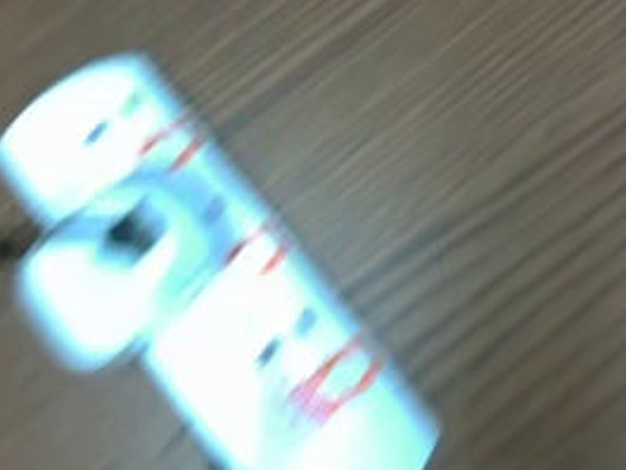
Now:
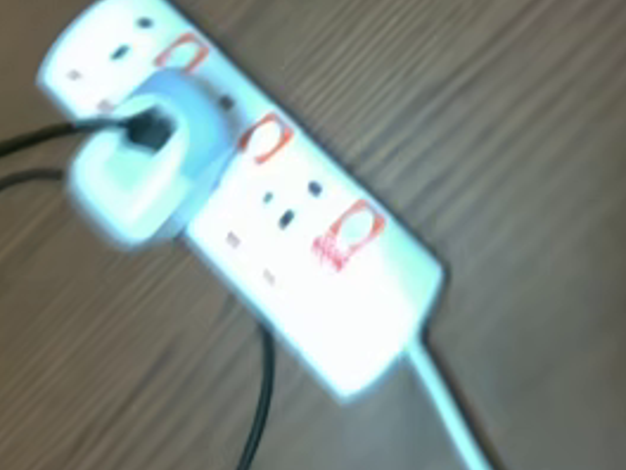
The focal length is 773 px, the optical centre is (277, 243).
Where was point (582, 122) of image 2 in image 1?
[596, 286]
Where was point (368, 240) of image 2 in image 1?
[357, 392]
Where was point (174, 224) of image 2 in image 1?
[136, 343]
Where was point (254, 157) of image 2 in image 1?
[242, 273]
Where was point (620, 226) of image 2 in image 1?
out of view
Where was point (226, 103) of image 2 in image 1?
[214, 211]
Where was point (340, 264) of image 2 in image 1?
[323, 417]
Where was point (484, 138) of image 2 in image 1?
[491, 288]
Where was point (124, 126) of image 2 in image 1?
[100, 225]
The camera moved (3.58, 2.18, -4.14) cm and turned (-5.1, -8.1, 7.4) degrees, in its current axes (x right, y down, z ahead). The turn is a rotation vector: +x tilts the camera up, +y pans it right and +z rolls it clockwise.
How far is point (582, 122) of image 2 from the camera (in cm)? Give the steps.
Match in image 1: (596, 286)
Lens distortion: small
Without the rotation = (596, 286) rotated by (5.1, 8.1, -7.4) degrees = (732, 166)
Shift in x = 732 - 582 = 150 px
Pixels from centre = 732 - 277 = 455 px
Depth = (focal length * move right - pixels from centre * move ahead) / shift = (773 * 3.58 - 455 * (-4.14)) / 150 = (2767.34 - (-1883.7)) / 150 = 4651.04 / 150 = 31.0 cm
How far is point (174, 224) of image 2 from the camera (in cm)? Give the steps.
Match in image 1: (136, 343)
Lens distortion: small
Without the rotation = (136, 343) rotated by (5.1, 8.1, -7.4) degrees = (257, 283)
Shift in x = 257 - 174 = 83 px
Pixels from centre = 257 - 277 = -20 px
Depth = (focal length * move right - pixels from centre * move ahead) / shift = (773 * 3.58 - (-20) * (-4.14)) / 83 = (2767.34 - 82.8) / 83 = 2684.54 / 83 = 32.3 cm
